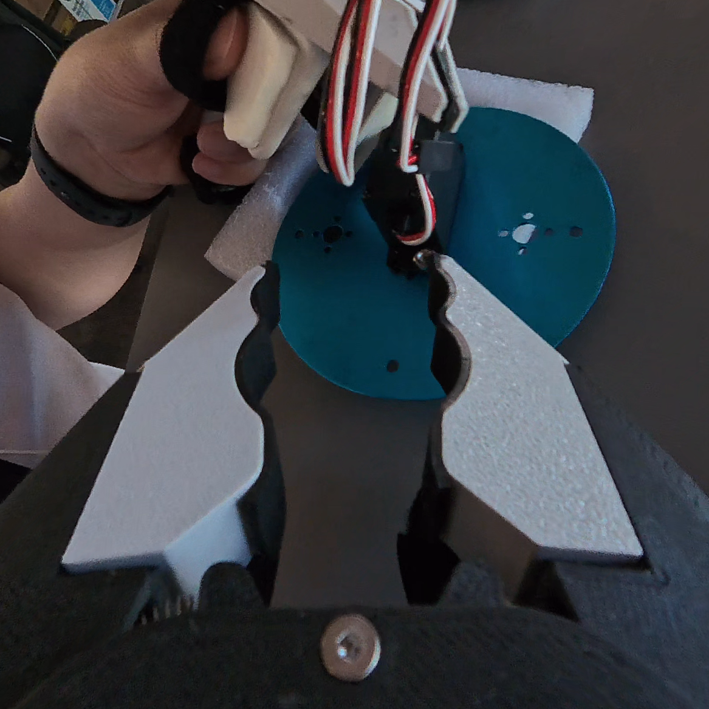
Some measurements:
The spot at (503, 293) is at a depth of 151 mm.
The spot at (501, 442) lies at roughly 79 mm from the camera.
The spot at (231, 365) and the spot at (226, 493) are 29 mm apart.
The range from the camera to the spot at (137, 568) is 65 mm.
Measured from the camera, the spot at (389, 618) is 56 mm away.
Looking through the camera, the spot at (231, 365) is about 94 mm away.
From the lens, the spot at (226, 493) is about 72 mm away.
